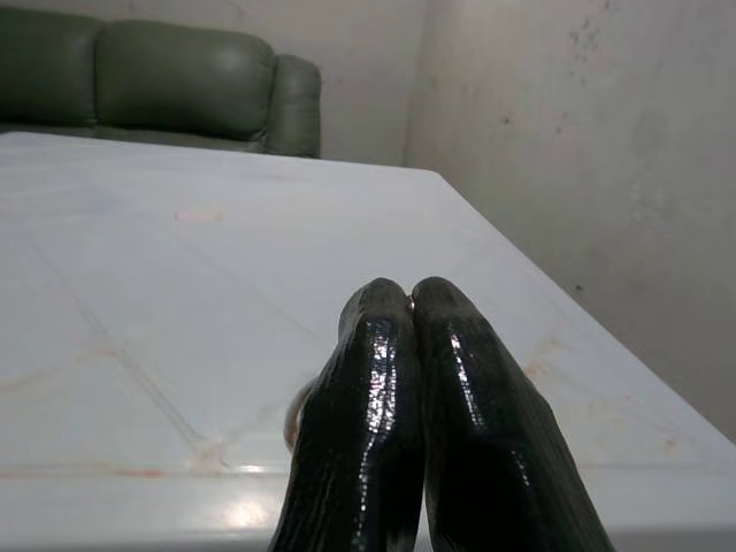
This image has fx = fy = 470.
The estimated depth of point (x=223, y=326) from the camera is 32.7 cm.
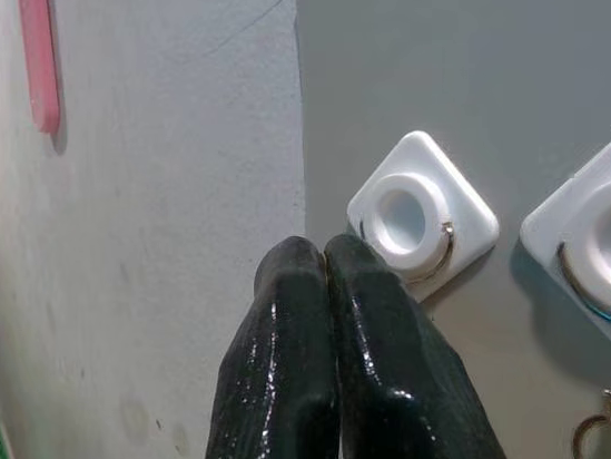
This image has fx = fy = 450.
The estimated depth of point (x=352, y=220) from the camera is 15.4 cm.
